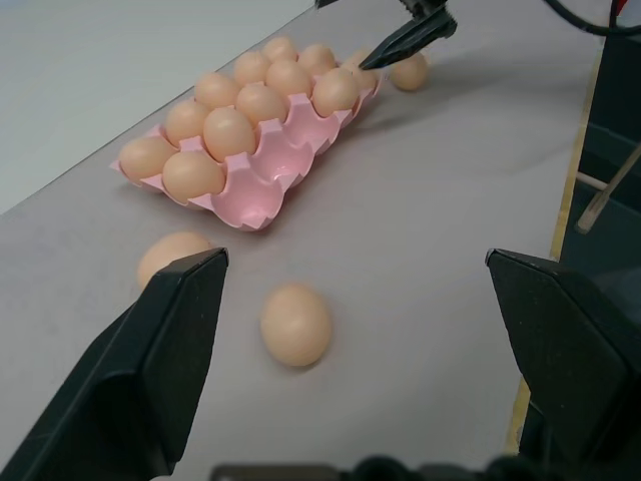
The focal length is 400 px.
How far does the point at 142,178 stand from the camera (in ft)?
0.912

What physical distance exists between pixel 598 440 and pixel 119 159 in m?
0.300

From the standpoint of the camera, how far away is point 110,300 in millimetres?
243

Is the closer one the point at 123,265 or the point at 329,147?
the point at 123,265

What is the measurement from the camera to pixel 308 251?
264mm

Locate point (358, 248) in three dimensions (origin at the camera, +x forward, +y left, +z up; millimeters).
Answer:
(265, -25, -3)

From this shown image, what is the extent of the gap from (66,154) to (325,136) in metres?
0.229

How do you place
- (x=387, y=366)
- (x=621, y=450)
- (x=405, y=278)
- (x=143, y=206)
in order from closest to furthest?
(x=621, y=450) → (x=387, y=366) → (x=405, y=278) → (x=143, y=206)

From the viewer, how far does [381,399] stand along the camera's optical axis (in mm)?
198

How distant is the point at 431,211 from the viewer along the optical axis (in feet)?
0.934

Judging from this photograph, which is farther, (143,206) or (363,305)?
(143,206)

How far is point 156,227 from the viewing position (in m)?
0.284

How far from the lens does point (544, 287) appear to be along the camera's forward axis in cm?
8.0

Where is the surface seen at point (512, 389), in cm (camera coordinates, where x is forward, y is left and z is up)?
(20.3, -9.9, -7.6)

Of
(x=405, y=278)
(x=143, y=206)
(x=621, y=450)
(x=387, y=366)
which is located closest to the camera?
(x=621, y=450)

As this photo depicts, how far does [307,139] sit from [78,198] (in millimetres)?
186

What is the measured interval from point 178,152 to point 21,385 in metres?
0.165

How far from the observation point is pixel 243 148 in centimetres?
29.4

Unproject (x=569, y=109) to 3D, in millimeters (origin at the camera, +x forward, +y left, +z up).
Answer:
(363, -231, 125)

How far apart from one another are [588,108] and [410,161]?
191 millimetres

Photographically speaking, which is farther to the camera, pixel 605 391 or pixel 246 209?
pixel 246 209

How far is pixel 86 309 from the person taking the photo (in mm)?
239

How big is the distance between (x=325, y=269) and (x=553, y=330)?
0.600 ft
